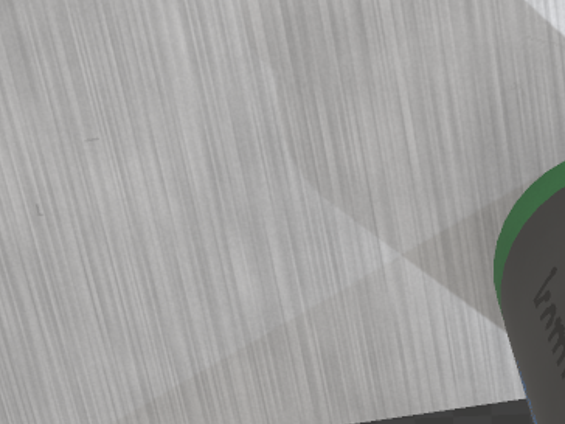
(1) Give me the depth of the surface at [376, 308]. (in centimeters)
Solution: 28.5
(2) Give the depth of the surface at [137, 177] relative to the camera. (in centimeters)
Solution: 27.7
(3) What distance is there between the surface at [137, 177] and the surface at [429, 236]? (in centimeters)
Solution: 7.2
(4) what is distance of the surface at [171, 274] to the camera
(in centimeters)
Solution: 28.5
